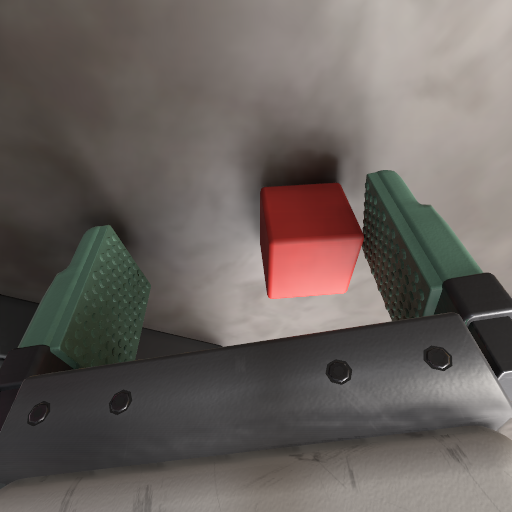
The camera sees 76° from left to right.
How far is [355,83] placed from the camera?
108 mm

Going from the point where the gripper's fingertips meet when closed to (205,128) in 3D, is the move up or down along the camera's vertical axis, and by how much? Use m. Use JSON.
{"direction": "up", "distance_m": 0.037}

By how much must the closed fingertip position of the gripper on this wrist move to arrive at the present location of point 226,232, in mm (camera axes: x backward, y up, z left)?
(-20, 3, 9)

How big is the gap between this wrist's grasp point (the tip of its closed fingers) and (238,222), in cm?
1.8

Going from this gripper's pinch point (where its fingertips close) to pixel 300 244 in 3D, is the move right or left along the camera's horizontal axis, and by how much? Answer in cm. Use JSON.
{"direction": "right", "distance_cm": 2.0}

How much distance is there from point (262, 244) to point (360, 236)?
0.043 metres

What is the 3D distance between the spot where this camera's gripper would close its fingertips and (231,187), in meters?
0.021

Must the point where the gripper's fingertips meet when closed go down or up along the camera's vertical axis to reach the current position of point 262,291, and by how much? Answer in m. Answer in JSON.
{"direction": "down", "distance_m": 0.028}

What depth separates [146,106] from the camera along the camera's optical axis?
0.107 m

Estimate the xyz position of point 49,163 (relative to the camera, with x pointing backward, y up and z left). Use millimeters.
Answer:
(-119, 34, 75)

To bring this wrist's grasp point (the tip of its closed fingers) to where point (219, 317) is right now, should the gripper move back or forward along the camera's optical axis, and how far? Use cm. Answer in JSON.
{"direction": "forward", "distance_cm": 7.1}

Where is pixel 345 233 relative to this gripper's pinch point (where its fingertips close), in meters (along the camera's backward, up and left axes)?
(0.018, 0.000, -0.036)

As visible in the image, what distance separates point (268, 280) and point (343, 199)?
4.3 cm

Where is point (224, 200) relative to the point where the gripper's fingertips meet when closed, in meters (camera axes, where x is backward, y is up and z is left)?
(-0.006, 0.016, 0.009)

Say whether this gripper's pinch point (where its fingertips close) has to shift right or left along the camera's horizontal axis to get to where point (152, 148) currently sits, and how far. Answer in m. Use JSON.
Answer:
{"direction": "left", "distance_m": 0.033}

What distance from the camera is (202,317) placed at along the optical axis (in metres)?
0.201

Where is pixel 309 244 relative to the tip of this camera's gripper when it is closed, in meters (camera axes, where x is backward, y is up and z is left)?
(0.019, -0.004, -0.023)

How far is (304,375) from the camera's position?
0.200 feet

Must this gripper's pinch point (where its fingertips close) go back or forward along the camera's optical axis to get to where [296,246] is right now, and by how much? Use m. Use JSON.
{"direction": "back", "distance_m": 0.018}

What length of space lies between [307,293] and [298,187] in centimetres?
4.4
